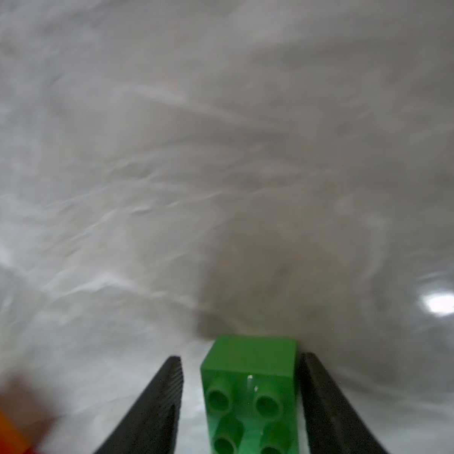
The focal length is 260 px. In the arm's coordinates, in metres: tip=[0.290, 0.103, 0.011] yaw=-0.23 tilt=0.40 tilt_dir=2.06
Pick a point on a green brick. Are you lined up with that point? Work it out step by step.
Green brick: pixel (251, 394)
Where the gripper would land: (240, 371)
Offset right in the picture ≈ 0.007 m
Offset up in the picture ≈ 0.004 m
Picture right, in the arm's axes = (cos(yaw), sin(yaw)) = (cos(-0.23), sin(-0.23)) = (0.974, -0.228)
Picture up, in the arm's axes = (-sin(yaw), cos(yaw)) = (0.228, 0.974)
Move = offset right × picture right + offset up × picture up = 0.007 × (0.974, -0.228) + 0.004 × (0.228, 0.974) = (0.008, 0.002) m
Target = tip + move = (0.290, 0.103) + (0.008, 0.002) = (0.298, 0.105) m
Distance to move = √(0.008² + 0.002²) = 0.008 m
Lined up (within 0.02 m)? 0.008 < 0.02, so yes
